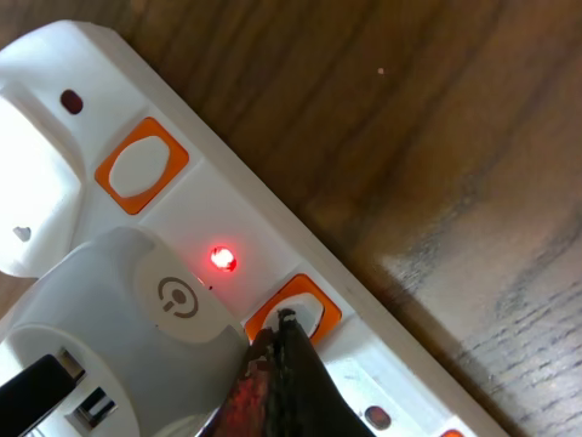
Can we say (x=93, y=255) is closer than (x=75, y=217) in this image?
Yes

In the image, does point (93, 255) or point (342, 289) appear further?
point (342, 289)

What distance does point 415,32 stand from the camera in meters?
0.095

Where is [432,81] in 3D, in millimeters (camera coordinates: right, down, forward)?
(34, -33, 97)

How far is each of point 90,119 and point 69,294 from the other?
47 millimetres

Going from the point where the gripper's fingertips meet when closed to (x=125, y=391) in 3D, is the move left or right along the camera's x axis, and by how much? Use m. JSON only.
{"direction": "left", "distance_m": 0.022}

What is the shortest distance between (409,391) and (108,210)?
89 millimetres

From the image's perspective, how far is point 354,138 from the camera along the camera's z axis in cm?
10.5

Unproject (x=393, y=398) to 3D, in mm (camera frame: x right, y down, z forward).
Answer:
(25, 45, 99)

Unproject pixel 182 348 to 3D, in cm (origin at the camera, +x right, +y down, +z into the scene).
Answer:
(-2.0, 2.4, 7.2)

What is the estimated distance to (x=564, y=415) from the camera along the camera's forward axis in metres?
0.113

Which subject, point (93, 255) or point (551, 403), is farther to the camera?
point (551, 403)

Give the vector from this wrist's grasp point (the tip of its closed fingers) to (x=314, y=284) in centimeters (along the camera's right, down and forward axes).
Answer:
(1.3, -1.8, 0.5)

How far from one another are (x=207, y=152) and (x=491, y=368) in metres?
0.098

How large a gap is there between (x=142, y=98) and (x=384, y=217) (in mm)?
71

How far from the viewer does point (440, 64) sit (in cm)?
9.6

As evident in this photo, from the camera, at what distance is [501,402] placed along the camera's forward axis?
116 millimetres

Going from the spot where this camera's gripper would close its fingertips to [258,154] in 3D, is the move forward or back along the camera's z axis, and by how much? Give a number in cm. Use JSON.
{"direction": "forward", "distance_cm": 1.8}

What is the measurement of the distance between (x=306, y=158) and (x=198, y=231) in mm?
36

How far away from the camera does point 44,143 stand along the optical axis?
0.094 m

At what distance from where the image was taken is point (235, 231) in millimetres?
98

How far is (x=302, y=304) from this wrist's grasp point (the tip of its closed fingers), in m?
0.017

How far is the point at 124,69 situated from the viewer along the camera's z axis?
0.317ft

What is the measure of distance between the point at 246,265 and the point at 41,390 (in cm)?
5.0

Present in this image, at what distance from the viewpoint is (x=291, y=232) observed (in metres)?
0.104
